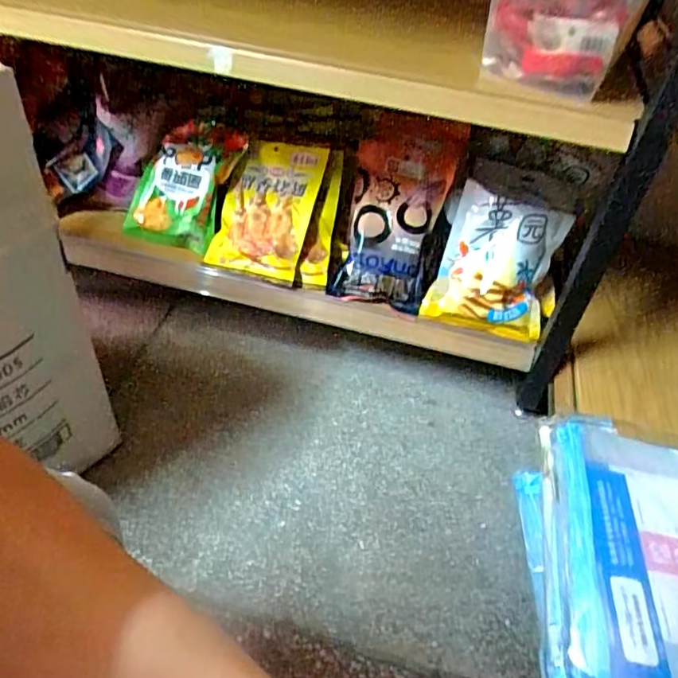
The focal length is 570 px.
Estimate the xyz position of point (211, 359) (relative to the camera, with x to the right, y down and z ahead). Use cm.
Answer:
(-20.6, 3.3, 91.4)

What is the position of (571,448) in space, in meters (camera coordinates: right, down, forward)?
(0.222, 0.104, 0.540)

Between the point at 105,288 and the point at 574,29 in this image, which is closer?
the point at 574,29

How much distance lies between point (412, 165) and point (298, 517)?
1.759ft

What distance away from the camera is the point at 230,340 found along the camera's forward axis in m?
0.93

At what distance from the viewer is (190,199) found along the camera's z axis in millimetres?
868

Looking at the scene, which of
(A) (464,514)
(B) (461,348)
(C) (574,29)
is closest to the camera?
(C) (574,29)

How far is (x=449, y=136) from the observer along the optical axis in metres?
0.83

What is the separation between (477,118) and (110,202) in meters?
0.61

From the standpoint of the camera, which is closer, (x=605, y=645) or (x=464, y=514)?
(x=605, y=645)

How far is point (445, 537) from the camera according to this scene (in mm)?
723

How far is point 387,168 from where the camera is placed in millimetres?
838

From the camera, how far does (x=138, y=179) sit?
35.09 inches

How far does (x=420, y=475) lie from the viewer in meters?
0.79

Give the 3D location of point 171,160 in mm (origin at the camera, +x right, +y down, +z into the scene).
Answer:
(-257, -274, 870)

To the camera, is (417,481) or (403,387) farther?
(403,387)

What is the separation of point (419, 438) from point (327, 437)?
13.8cm

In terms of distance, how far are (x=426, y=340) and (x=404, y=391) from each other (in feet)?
0.34

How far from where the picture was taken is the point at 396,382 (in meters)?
0.90

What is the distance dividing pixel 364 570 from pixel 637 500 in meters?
0.33

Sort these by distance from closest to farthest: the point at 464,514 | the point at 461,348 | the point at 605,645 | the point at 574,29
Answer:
the point at 605,645 → the point at 574,29 → the point at 464,514 → the point at 461,348

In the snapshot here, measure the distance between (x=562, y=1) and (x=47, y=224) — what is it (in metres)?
0.62

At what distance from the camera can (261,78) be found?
0.62 metres
